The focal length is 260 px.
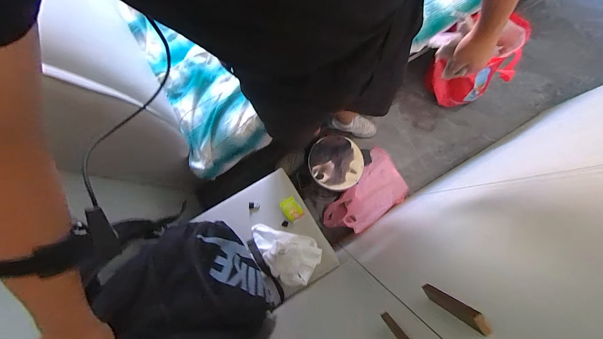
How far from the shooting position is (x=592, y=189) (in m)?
0.487

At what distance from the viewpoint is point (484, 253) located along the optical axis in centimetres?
63.0

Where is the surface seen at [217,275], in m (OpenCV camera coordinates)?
(-0.170, 0.215, 0.521)

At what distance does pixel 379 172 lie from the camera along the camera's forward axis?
1.144 m

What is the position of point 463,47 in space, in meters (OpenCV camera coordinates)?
(0.310, -0.233, 0.493)

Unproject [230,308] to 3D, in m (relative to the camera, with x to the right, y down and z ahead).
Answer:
(-0.138, 0.269, 0.498)

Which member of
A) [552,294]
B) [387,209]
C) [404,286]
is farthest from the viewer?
[387,209]

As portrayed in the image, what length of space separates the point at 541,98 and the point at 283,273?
1429 mm

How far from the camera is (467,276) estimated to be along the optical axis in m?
0.634

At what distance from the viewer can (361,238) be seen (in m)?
0.927

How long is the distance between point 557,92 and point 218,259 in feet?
5.430

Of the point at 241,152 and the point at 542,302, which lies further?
the point at 241,152

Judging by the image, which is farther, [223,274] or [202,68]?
[202,68]

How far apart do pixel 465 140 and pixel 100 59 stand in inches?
56.69

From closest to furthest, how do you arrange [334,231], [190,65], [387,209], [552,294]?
[552,294], [190,65], [387,209], [334,231]

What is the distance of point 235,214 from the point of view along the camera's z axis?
777 millimetres

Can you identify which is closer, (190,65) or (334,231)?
(190,65)

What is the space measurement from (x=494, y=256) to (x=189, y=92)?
3.081ft

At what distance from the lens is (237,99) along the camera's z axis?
0.815m

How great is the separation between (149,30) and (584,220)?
1187 mm

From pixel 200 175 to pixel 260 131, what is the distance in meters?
0.248

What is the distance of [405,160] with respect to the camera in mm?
1231

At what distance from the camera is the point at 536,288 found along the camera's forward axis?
48.3 centimetres
